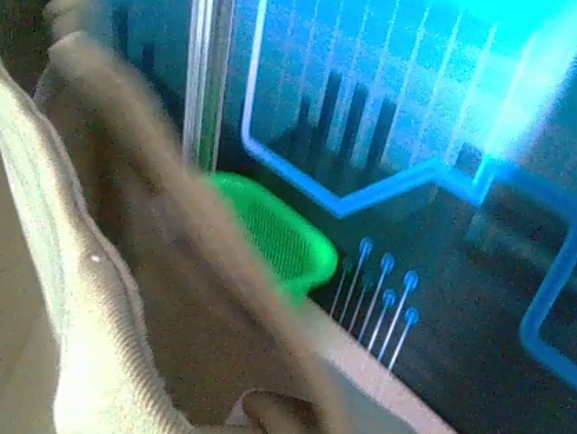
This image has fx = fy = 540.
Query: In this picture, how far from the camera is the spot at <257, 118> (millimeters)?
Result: 769 millimeters
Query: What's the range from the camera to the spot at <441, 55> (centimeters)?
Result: 52.5 centimeters
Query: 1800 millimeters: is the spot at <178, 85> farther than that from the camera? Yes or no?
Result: no
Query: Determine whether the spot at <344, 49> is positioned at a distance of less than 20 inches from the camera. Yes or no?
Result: no
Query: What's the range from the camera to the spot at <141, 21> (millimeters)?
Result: 754 millimeters
